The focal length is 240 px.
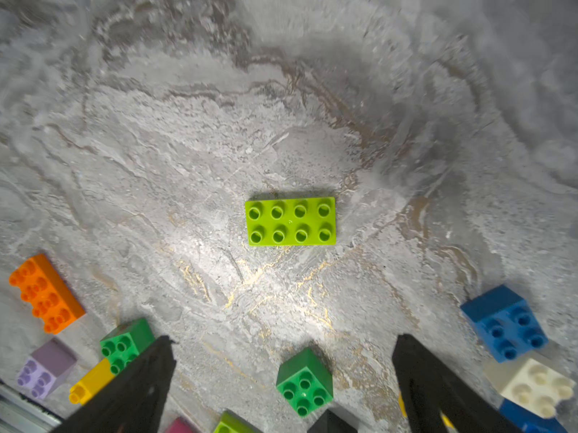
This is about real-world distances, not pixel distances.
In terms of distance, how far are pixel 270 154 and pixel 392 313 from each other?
144 mm

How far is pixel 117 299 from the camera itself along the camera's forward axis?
0.214 metres

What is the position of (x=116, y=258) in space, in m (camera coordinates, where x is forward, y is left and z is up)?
(0.206, 0.147, -0.033)

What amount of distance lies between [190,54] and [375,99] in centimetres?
13.0

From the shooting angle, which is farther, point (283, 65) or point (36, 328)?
point (36, 328)

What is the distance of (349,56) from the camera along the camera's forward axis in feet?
0.509

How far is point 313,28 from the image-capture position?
154mm

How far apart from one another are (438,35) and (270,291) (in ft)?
0.648

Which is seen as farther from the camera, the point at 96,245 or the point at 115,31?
the point at 96,245

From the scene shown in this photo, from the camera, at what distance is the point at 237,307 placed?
0.201 meters

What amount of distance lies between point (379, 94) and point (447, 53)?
0.146 feet

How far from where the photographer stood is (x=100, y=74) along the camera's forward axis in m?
0.177

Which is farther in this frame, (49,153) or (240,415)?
(240,415)

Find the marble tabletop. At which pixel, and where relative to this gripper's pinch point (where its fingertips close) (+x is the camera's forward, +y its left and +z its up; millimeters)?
[139, 150], offset (89, 115, 97)

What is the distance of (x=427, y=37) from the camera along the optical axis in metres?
0.148

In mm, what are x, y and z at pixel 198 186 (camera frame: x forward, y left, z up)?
(185, 70, 22)

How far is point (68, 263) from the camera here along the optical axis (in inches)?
8.42

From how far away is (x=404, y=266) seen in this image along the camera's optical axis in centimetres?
17.7
